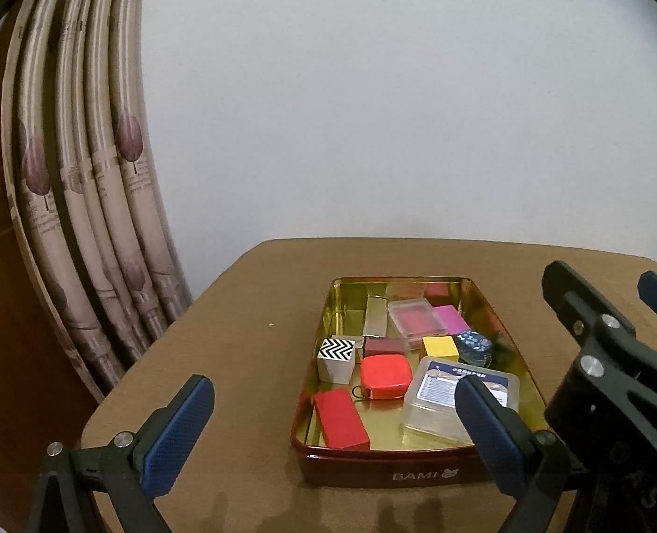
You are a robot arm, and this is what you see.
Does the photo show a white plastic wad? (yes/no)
no
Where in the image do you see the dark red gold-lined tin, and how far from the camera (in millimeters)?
<384, 472>, 133 mm
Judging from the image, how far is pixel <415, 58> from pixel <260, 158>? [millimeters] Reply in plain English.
Straight line: 395 mm.
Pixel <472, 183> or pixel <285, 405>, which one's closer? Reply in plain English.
Pixel <285, 405> is nearer.
